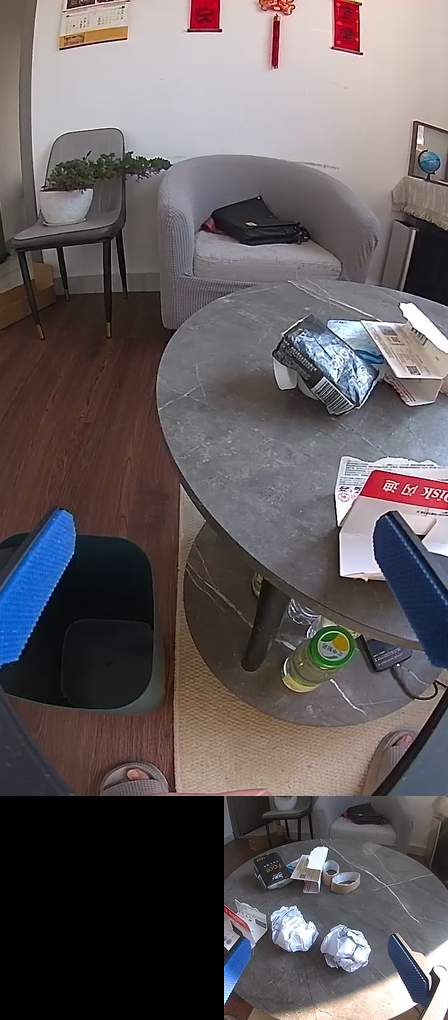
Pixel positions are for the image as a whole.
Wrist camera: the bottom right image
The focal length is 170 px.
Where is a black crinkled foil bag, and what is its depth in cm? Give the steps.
Pixel: (272, 871)
Edge pixels: (258, 879), (284, 863)
Size in pixels = sqrt((284 - 258)^2 + (879 - 863)^2) = 31 px
Actual size ≈ 5.8 cm
Distance from the camera = focal length * actual size / size in pixels = 170 * 5.8 / 31 = 31.8 cm
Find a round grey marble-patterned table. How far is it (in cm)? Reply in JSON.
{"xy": [374, 899], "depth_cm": 27.8}
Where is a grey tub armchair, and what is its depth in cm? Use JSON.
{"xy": [361, 832], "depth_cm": 108.8}
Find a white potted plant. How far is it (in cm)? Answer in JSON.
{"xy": [289, 796], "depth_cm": 129.7}
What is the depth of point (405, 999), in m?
0.137
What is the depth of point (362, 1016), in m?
0.130
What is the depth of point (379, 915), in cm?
24.6
